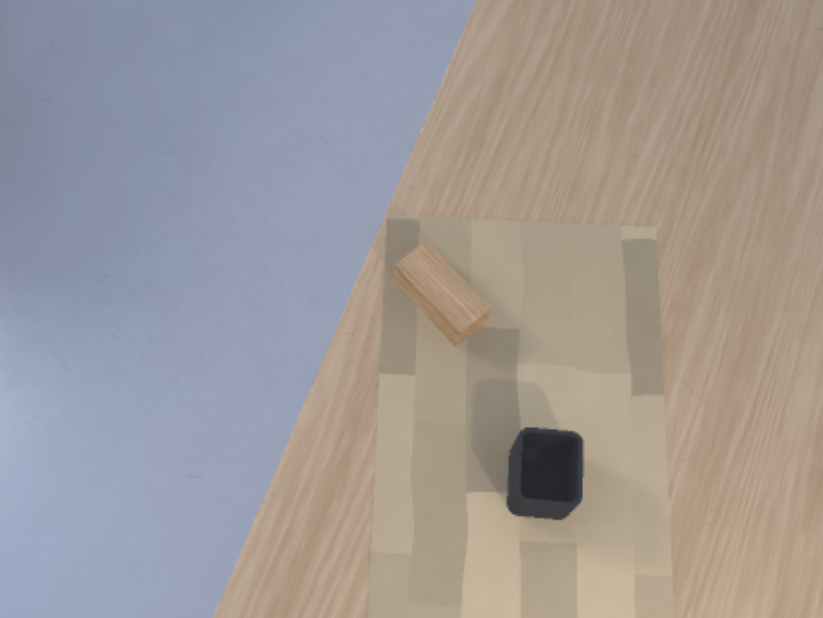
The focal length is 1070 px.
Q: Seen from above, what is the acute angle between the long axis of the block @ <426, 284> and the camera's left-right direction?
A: 49°
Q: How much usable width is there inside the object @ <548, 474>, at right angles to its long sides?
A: 5 cm
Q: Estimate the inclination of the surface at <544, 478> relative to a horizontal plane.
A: 0°
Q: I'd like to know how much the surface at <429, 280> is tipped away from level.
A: 0°
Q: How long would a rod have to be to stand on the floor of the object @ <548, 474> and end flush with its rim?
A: 5 cm
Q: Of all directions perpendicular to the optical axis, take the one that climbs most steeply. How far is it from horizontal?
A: 23°
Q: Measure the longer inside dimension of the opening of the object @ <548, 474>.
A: 6 cm
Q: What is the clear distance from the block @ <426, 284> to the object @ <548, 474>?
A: 11 cm
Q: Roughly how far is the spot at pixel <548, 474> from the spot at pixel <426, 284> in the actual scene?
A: 22 cm
